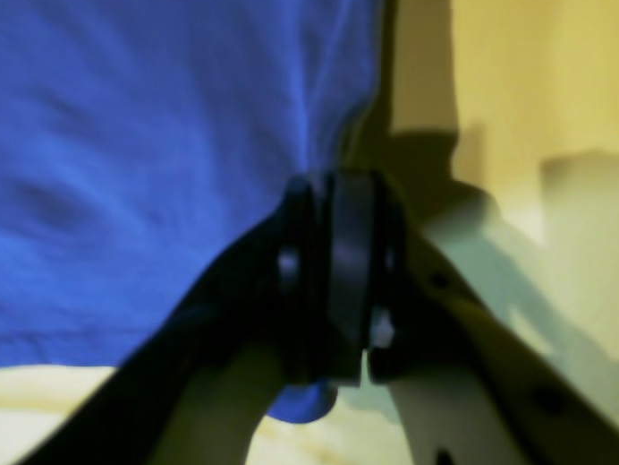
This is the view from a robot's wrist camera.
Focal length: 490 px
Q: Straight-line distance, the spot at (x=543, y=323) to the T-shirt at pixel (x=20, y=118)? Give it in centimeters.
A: From the spot at (x=543, y=323) to the T-shirt at pixel (x=20, y=118) it is 20.2 cm.
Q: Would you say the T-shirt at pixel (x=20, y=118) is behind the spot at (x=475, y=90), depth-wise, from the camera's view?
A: yes
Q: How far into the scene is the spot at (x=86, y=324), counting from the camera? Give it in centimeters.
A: The camera depth at the spot at (x=86, y=324) is 20.9 cm.
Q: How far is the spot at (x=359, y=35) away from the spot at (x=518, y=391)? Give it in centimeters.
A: The segment joining the spot at (x=359, y=35) and the spot at (x=518, y=391) has a length of 11.7 cm.
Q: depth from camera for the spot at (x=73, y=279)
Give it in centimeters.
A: The range from the camera to the spot at (x=73, y=279) is 19.9 cm.
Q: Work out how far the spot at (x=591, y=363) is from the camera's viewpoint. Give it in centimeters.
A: The estimated depth of the spot at (x=591, y=363) from the camera is 15.2 cm.
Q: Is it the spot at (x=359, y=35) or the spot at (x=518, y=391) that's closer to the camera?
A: Between the spot at (x=359, y=35) and the spot at (x=518, y=391), the one closer to the camera is the spot at (x=518, y=391).
